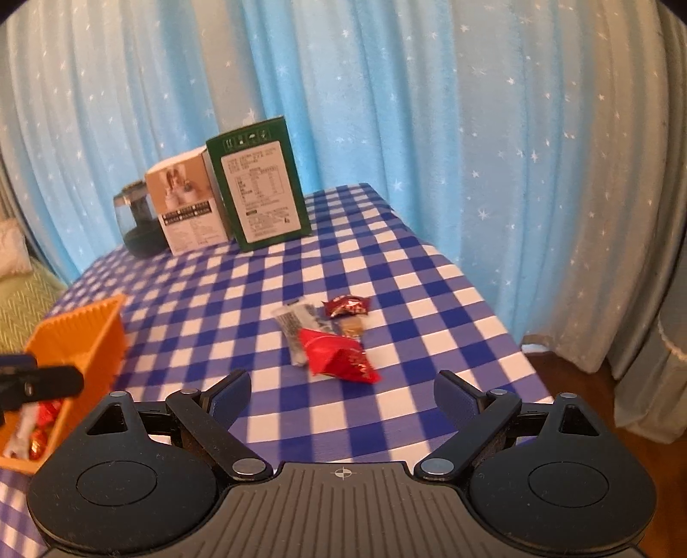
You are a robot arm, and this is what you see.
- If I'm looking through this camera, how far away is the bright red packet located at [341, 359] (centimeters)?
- Approximately 26.0 cm
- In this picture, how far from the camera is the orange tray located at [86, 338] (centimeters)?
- Approximately 36.5 cm
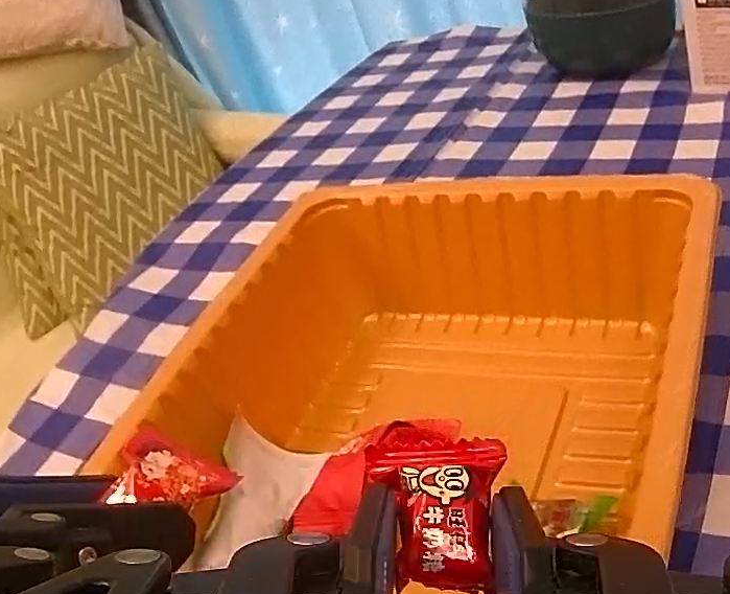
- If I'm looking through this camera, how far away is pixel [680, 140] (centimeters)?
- Approximately 47.9 cm
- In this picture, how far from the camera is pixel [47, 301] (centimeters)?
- Approximately 123.7 cm
